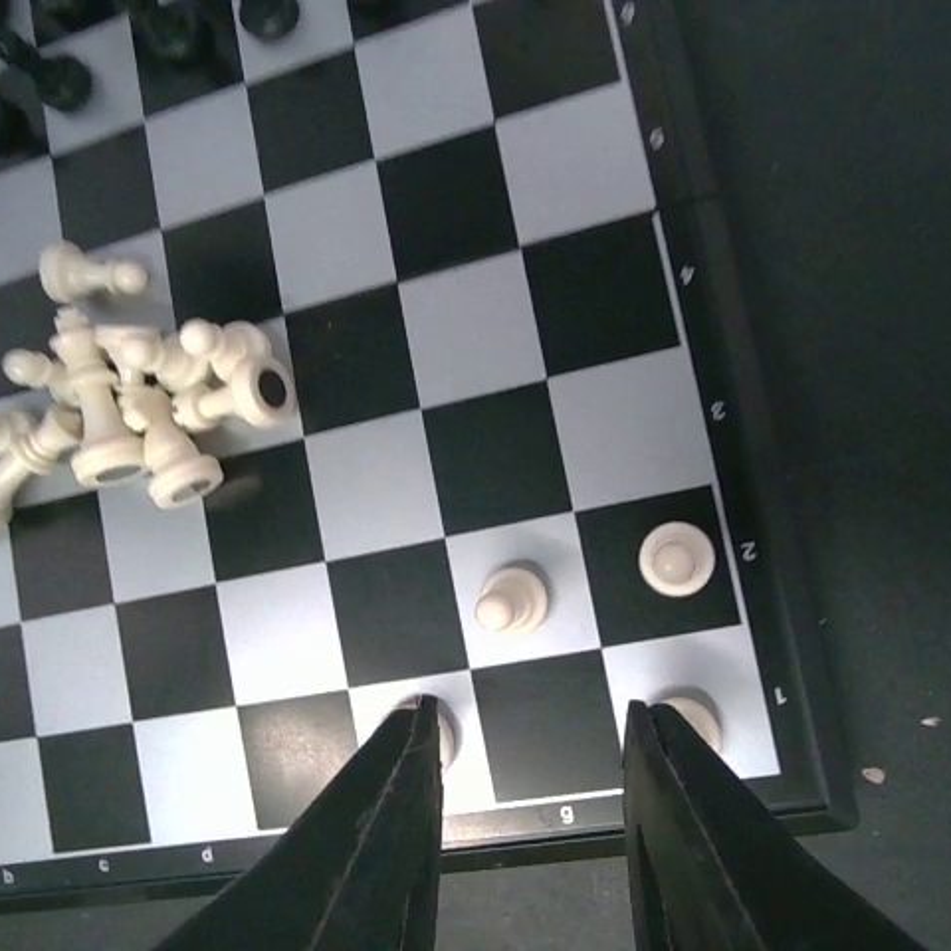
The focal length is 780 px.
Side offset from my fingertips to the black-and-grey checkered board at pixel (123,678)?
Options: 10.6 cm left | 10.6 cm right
10.6 cm left
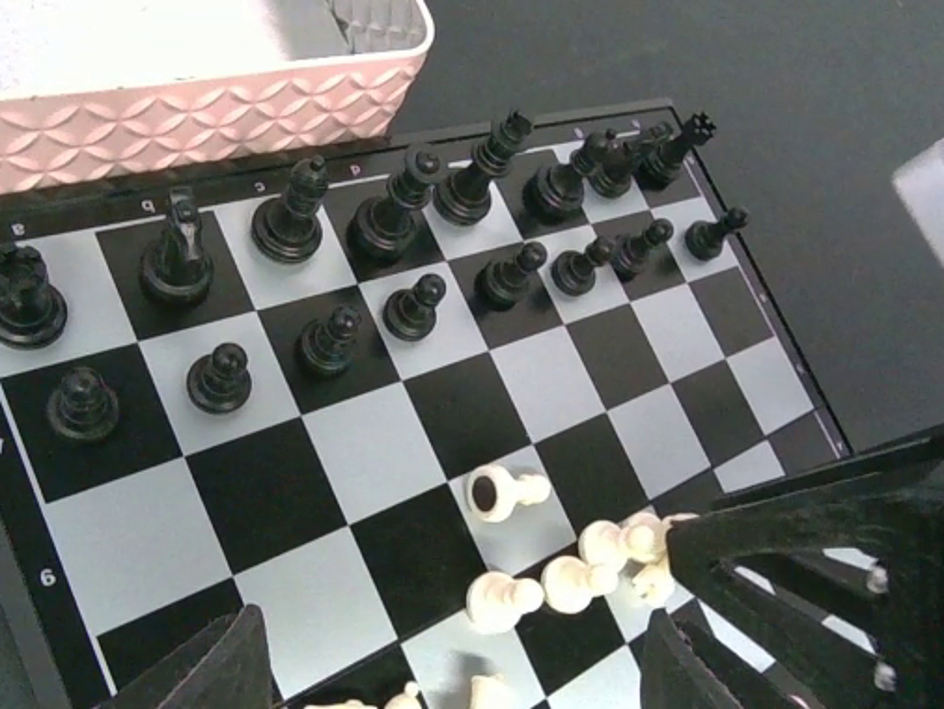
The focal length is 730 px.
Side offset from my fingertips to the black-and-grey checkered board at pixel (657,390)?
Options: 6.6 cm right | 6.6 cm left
6.6 cm right
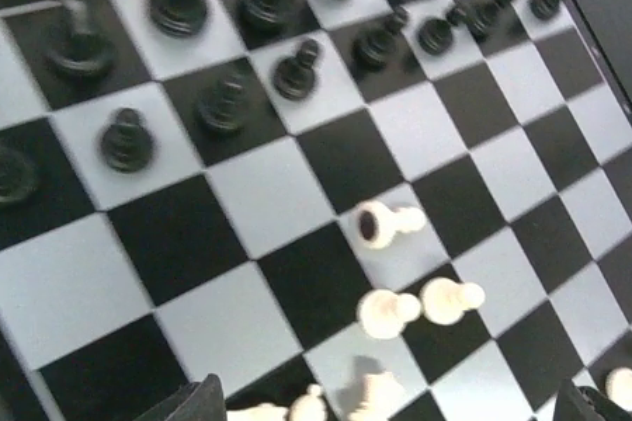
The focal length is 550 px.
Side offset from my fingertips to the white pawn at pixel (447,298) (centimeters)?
1.8 cm right
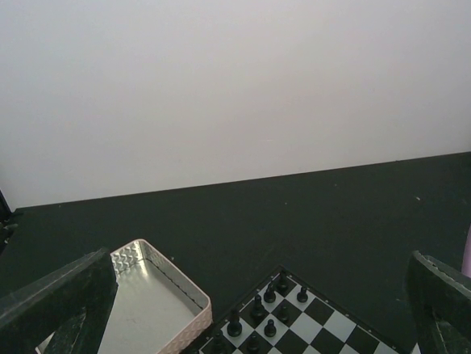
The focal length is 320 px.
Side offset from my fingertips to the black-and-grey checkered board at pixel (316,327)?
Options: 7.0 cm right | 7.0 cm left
7.0 cm right
